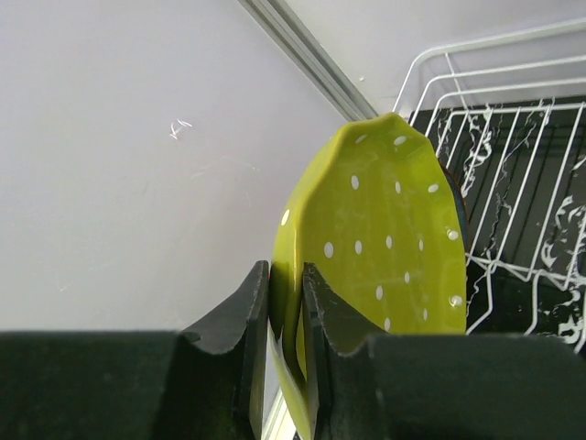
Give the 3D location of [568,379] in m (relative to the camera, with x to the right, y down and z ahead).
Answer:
(0.025, 0.014, 0.032)

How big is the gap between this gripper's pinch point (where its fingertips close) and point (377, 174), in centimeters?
9.1

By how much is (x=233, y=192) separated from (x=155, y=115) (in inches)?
5.05

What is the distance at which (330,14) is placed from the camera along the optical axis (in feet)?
1.396

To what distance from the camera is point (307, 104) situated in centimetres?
51.2

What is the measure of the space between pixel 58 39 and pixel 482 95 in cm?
46.4

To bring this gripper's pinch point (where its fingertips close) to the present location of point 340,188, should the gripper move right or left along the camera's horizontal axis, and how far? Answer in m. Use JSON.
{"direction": "right", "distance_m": 0.025}

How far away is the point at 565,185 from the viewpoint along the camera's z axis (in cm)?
37.1

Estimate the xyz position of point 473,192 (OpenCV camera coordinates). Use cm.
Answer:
(21.9, -3.8, 43.4)

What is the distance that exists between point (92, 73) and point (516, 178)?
458mm

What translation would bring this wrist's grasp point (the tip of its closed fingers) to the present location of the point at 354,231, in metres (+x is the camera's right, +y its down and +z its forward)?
(0.034, -0.015, 0.041)

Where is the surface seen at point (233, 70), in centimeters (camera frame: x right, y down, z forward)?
(-7.3, -18.2, 42.3)

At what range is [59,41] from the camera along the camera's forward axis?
305 mm

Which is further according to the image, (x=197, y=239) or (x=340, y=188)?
(x=197, y=239)

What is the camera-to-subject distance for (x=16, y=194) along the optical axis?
300 mm

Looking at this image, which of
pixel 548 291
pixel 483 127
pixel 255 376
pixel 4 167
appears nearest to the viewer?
pixel 255 376

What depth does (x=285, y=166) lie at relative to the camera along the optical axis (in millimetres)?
501

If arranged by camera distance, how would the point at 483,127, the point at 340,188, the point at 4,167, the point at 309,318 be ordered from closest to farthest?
1. the point at 309,318
2. the point at 340,188
3. the point at 4,167
4. the point at 483,127

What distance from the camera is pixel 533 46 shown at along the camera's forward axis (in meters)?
0.359

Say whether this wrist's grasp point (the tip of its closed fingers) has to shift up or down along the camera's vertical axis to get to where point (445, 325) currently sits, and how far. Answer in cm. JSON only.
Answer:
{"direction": "down", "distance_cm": 4.4}

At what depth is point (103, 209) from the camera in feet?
1.142

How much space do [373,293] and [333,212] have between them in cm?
5.4

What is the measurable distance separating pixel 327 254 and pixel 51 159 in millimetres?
281

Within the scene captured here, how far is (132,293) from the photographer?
1.246 ft

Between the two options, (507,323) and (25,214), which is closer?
(25,214)

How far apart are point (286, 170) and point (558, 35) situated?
0.330 meters

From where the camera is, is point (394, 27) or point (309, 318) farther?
point (394, 27)
